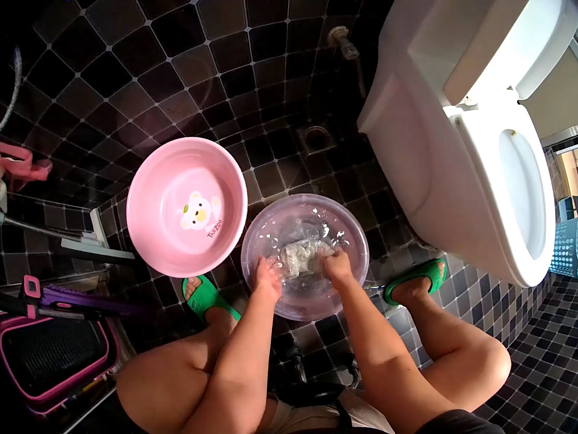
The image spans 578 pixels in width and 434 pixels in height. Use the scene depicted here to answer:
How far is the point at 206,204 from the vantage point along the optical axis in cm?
63.1

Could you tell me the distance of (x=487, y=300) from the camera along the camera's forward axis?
2.450 ft

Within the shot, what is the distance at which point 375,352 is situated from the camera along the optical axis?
292mm

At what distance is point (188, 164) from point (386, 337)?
25.80 inches

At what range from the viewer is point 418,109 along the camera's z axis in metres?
0.340

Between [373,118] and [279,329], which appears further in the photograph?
[279,329]

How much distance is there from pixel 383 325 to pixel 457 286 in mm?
580

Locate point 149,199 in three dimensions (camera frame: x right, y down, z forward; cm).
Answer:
(-41.8, -5.1, 56.8)

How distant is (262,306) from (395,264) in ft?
1.486

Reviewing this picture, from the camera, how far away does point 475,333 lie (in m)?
0.256

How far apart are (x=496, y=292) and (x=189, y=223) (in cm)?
128.3

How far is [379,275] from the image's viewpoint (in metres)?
0.641

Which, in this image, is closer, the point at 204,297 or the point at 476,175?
the point at 476,175

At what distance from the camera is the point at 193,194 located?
61.8 centimetres

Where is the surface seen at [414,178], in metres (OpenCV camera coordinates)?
(0.310, -0.098, 0.484)

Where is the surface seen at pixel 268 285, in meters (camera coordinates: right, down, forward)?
(-0.046, 0.146, 0.464)

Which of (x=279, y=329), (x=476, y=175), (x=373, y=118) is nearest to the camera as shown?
(x=476, y=175)

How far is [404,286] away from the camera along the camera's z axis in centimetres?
58.1

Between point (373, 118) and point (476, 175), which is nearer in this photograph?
point (476, 175)

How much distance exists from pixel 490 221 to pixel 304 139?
0.567m

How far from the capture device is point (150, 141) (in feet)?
1.573

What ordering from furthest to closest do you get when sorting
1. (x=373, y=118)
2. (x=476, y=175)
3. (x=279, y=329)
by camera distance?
(x=279, y=329), (x=373, y=118), (x=476, y=175)

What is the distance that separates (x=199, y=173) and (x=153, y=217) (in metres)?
0.199
